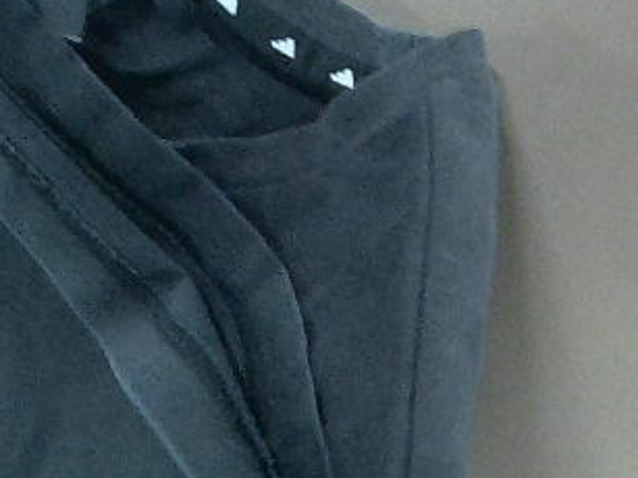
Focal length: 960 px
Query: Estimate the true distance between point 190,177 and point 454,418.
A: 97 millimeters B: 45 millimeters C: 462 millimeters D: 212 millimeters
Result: A
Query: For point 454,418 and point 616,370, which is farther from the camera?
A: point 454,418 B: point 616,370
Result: B
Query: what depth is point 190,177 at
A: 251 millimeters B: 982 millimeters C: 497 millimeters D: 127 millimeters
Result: A
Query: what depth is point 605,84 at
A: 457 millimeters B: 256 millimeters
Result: B
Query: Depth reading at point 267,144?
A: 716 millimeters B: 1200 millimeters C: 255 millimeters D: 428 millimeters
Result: C
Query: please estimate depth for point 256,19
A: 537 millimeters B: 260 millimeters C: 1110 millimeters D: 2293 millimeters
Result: B
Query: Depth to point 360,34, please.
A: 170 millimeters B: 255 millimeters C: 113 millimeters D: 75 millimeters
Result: B
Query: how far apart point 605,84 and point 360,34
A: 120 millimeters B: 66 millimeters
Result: B
